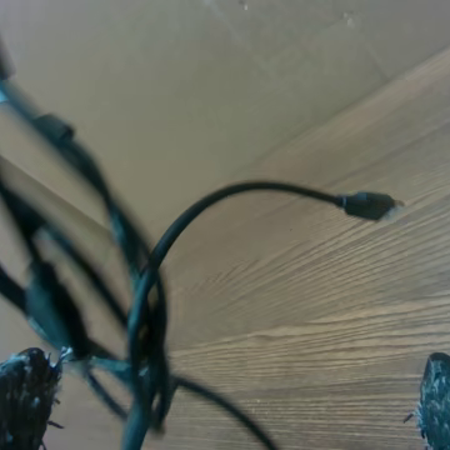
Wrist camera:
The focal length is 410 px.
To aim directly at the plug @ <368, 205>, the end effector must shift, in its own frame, down.
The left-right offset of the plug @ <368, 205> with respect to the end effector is 14.8 centimetres right.
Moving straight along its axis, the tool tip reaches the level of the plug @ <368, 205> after 38.8 centimetres.
